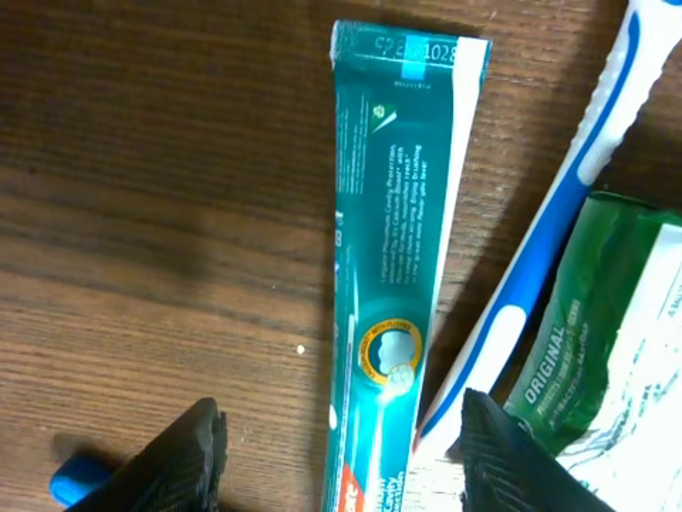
Prompt: How far does the surface at (431,74) lie from the point of view of this shot?
Response: 3.9 inches

Prompt: What depth does the camera see the surface at (182,245) at?
Response: 4.6 inches

Prompt: Please report the distance between the lens and the blue-and-white toothbrush located at (554,242).
Response: 4.2 inches

Prompt: Which is nearest the camera out of the teal toothpaste tube located at (391,242) and the surface at (172,482)?
Response: the surface at (172,482)

Prompt: What's the camera depth reading for the surface at (404,231)?
Response: 3.9 inches

Prompt: Nearer to camera: the surface at (449,480), or the surface at (621,222)?
Response: the surface at (621,222)

Prompt: the depth at the surface at (424,36)?
Response: 3.9 inches

